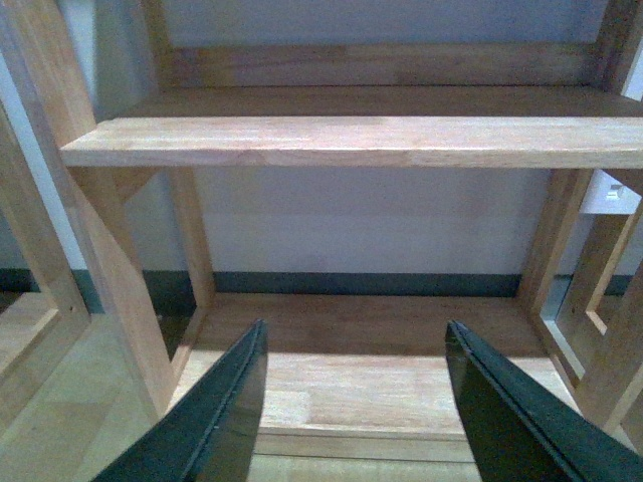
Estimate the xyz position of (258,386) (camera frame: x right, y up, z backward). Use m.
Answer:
(-0.015, -0.033, -0.094)

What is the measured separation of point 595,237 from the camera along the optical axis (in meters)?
0.689

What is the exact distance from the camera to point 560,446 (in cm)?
6.2

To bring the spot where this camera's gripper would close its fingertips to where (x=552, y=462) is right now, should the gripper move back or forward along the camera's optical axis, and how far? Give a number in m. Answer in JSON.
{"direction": "back", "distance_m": 0.037}

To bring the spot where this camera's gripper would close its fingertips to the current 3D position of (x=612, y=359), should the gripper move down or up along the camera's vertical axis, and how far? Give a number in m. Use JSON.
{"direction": "down", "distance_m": 0.127}

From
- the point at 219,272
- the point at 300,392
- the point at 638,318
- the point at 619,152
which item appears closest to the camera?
the point at 619,152

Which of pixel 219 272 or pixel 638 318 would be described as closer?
pixel 638 318

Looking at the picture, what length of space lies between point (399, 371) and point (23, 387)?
25.46 inches

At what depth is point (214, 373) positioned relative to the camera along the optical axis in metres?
0.078

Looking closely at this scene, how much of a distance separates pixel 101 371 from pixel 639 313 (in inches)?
33.43

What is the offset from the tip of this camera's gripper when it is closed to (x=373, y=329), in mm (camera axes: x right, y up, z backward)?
(88, -133, -636)

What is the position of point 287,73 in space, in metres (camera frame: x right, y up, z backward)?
(-0.048, 0.247, -0.573)

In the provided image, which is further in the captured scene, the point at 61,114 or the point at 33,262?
the point at 33,262

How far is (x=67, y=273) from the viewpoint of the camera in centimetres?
79.7

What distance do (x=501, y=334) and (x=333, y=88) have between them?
1.685ft

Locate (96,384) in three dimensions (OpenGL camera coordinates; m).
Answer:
(-0.409, -0.254, -0.723)

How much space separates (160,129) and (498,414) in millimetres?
411

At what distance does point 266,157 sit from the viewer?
0.347 metres

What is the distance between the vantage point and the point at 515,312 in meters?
0.760

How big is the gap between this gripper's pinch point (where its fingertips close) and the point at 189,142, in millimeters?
317

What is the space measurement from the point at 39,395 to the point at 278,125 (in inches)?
26.39

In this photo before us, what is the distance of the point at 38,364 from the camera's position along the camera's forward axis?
0.718 meters

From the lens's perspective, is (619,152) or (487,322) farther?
(487,322)

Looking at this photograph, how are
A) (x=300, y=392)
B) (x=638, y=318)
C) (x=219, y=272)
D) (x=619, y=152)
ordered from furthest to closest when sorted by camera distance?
(x=219, y=272)
(x=300, y=392)
(x=638, y=318)
(x=619, y=152)

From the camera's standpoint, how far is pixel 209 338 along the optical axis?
71.9cm

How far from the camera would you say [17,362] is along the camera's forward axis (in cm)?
67.7

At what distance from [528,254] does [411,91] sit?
404mm
